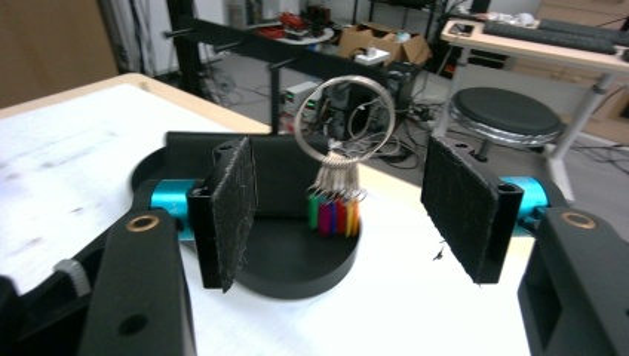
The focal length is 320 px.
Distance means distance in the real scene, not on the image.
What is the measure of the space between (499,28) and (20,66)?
2082 mm

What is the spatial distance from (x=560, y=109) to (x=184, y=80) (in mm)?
1732

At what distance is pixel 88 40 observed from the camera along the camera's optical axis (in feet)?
5.38

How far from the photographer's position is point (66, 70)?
1.62m

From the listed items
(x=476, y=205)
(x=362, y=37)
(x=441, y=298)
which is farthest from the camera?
(x=362, y=37)

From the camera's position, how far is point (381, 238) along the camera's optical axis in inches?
14.74

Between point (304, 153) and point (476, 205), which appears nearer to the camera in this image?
point (476, 205)

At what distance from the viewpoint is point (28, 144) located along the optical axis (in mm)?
476

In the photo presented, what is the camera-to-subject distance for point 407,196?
456 mm

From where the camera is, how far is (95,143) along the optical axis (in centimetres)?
48.8

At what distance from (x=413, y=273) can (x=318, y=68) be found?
0.748 ft

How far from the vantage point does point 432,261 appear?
1.154ft

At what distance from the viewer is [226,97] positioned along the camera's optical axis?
208.0cm

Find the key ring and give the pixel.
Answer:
(336,184)

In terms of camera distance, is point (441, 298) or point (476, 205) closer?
point (476, 205)

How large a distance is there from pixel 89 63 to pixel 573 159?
2641mm

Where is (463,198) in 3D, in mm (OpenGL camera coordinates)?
(41, -6, -89)

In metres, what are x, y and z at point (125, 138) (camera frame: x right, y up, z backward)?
(-0.296, 0.061, -0.503)
